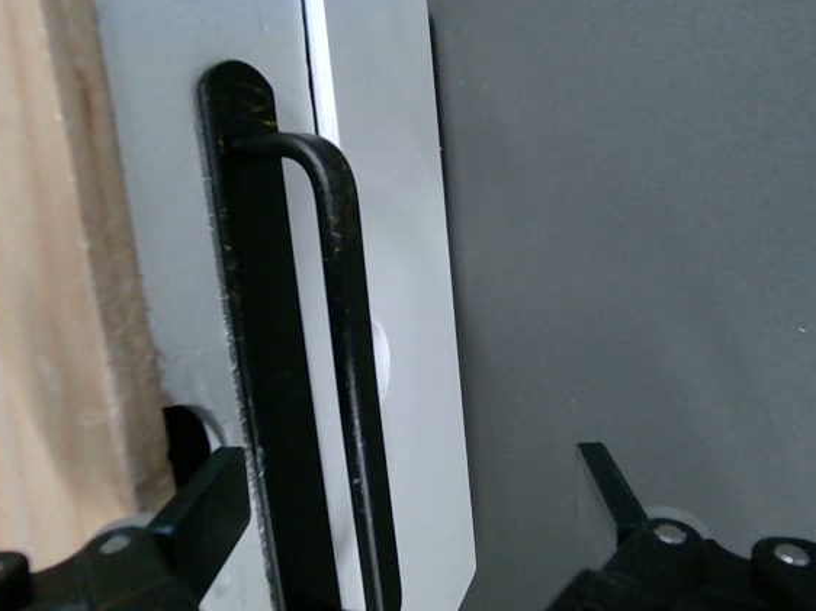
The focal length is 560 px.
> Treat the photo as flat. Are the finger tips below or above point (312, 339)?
Below.
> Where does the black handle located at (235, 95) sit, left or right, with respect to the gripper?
Left.
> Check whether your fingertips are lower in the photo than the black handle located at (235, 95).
Yes.
